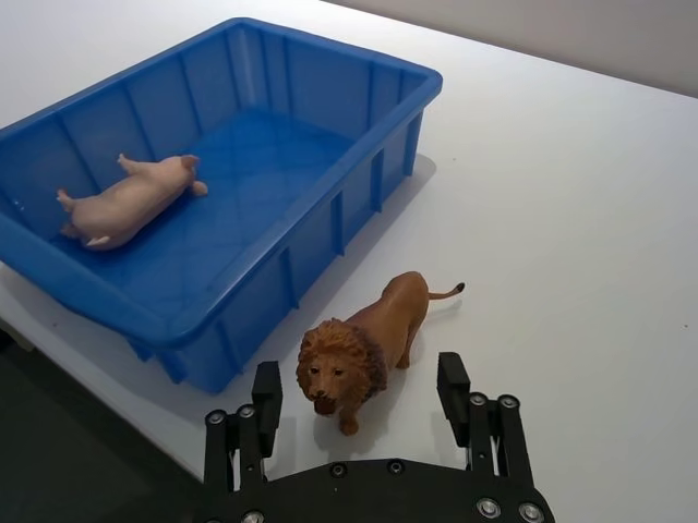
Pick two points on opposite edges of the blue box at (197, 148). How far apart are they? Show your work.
Actual size: about 17.7 cm
Edges: (112, 76), (331, 261)
Size in pixels = sqrt((331 - 112)^2 + (261 - 76)^2) = 287 px
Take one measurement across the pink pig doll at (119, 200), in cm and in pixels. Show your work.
Actual size: about 9.4 cm
Edges: (64, 233), (196, 155)
Size in pixels = sqrt((196 - 64)^2 + (233 - 155)^2) = 153 px
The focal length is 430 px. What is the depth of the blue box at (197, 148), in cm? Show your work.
Distance = focal length * actual size / size in pixels = 430 * 17.7 / 287 = 26.5 cm
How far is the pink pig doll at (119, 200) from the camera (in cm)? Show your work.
Distance = focal length * actual size / size in pixels = 430 * 9.4 / 153 = 26.4 cm
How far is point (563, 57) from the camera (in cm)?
45.0
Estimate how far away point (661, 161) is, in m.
0.332
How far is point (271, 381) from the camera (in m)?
0.157
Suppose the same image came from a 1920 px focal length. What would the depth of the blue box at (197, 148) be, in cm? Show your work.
Distance = focal length * actual size / size in pixels = 1920 * 17.7 / 287 = 118.4 cm
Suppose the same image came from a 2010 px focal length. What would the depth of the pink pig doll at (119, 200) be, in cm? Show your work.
Distance = focal length * actual size / size in pixels = 2010 * 9.4 / 153 = 123.5 cm
